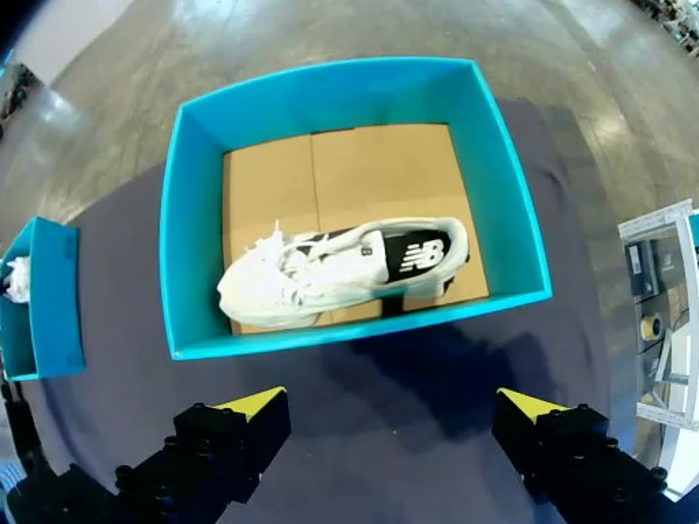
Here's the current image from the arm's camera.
Question: Which one is deeper in the image, the spot at pixel column 590, row 118 or the spot at pixel column 234, row 289? Reply in plain English.
Answer: Looking at the spot at pixel column 234, row 289 and the spot at pixel column 590, row 118, the one further back is the spot at pixel column 590, row 118.

Question: the camera and the spot at pixel column 541, row 212 less than 30 inches apart? True or false?
Answer: true

Question: What is the depth value of the spot at pixel column 219, row 78 (inches)? Reply in plain English.
Answer: The camera is separated from the spot at pixel column 219, row 78 by 56.2 inches.

Question: what is distance of the spot at pixel column 459, row 431 to the camera
(Unit: inches) Reply in plain English.
Answer: The depth of the spot at pixel column 459, row 431 is 12.9 inches.

Question: Which one is deeper in the image, the spot at pixel column 415, row 289 or the spot at pixel column 421, row 374? Reply in plain English.
Answer: Out of the spot at pixel column 421, row 374 and the spot at pixel column 415, row 289, the one further from the camera is the spot at pixel column 421, row 374.

Question: Can you estimate how far the spot at pixel column 421, row 374 is from the spot at pixel column 459, row 431 (inches)? Reply in plain English.
Answer: A straight line from the spot at pixel column 459, row 431 to the spot at pixel column 421, row 374 would be 4.2 inches long.

